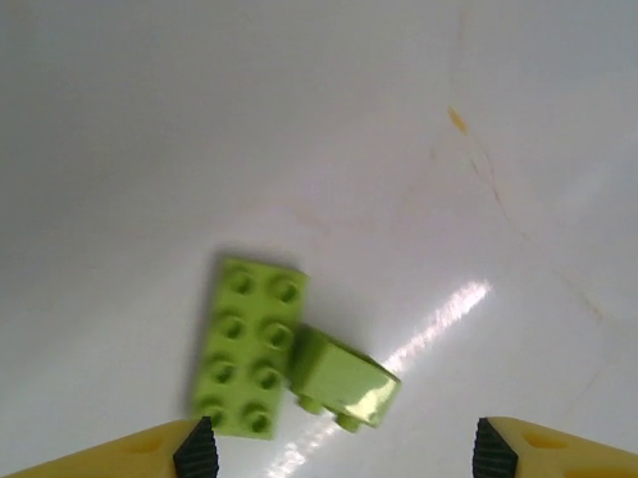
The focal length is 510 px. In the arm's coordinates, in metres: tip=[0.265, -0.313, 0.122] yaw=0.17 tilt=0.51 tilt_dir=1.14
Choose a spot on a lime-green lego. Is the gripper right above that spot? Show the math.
Lime-green lego: pixel (259, 297)
Going straight down, the gripper lands at: (265, 345)
Error right in the picture ≈ -0.002 m
Error up in the picture ≈ 0.018 m
Picture right, in the arm's axes = (cos(yaw), sin(yaw)) = (cos(0.17), sin(0.17)) = (0.986, 0.169)
Picture up, in the arm's axes = (-sin(yaw), cos(yaw)) = (-0.169, 0.986)
Move = error right × picture right + error up × picture up = -0.002 × (0.986, 0.169) + 0.018 × (-0.169, 0.986) = (-0.005, 0.017) m
Goal = tip + move = (0.265, -0.313) + (-0.005, 0.017) = (0.260, -0.296) m
Length of the move = √((-0.005)² + 0.017²) = 0.018 m
Lined up (within 0.02 m)? 0.018 < 0.02, so yes
